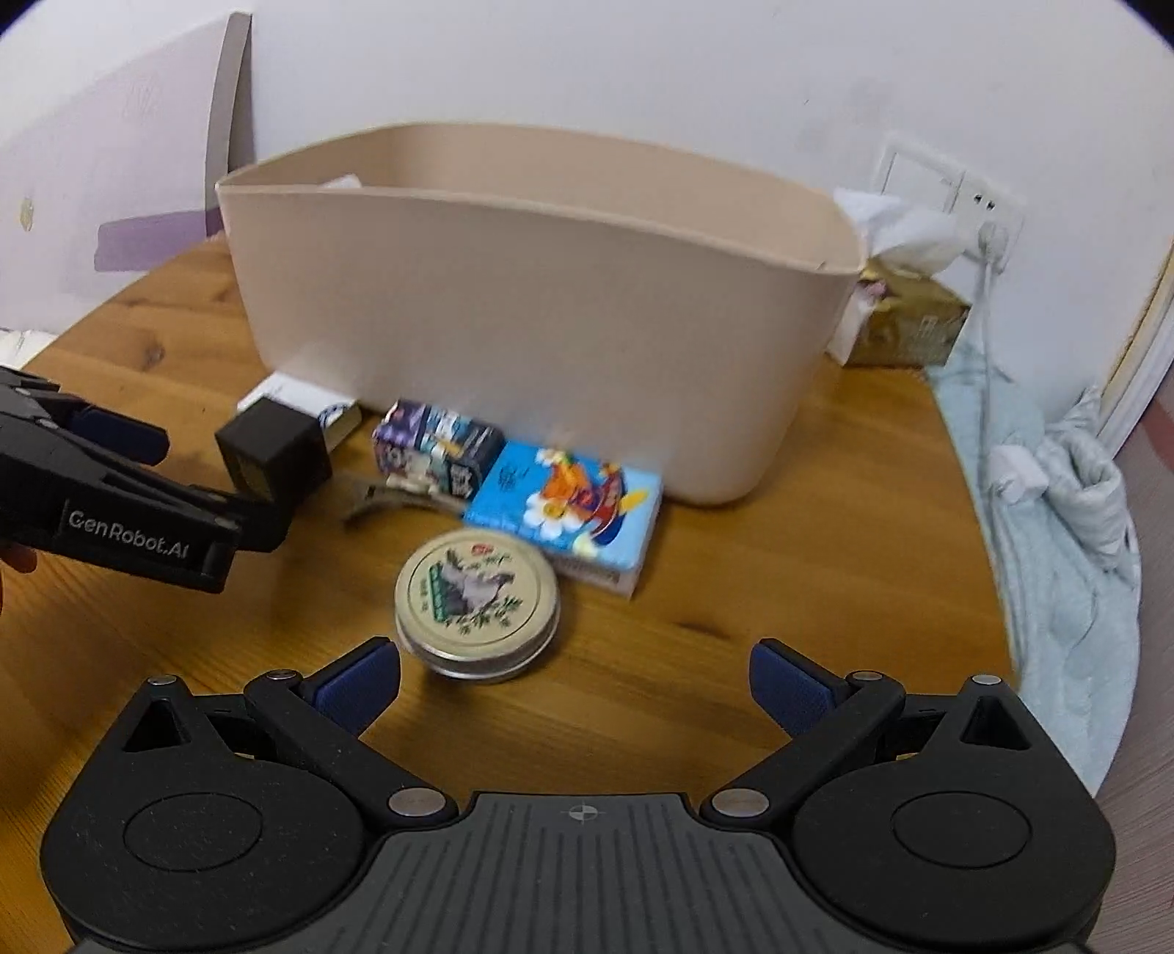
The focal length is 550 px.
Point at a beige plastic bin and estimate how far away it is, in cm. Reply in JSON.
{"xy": [617, 299], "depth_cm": 16.2}
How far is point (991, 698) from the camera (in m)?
0.07
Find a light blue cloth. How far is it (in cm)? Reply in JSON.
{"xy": [1037, 551], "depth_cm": 34.1}
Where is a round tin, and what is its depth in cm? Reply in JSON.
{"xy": [475, 594], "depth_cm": 17.0}
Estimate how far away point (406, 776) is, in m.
0.06
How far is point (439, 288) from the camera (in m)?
0.18
